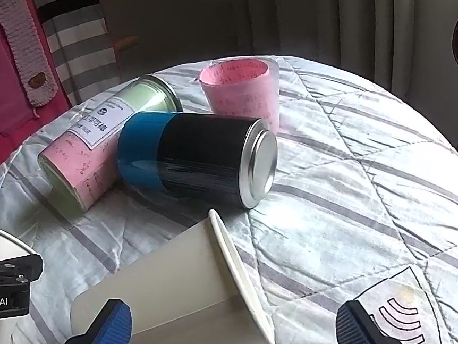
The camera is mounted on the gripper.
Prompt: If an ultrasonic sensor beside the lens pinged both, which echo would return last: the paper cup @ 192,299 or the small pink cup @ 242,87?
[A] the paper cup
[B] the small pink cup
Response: B

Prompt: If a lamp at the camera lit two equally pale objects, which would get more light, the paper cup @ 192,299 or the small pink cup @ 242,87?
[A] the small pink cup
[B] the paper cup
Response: B

